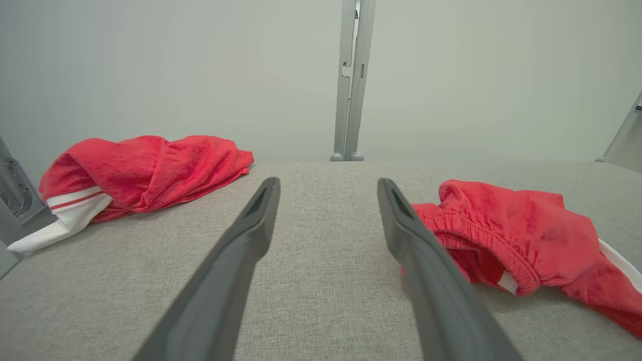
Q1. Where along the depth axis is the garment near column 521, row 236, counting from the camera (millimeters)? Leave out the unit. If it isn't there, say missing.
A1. 187

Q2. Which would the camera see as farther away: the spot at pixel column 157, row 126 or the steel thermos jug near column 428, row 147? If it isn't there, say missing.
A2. missing

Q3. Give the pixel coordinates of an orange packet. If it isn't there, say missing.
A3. missing

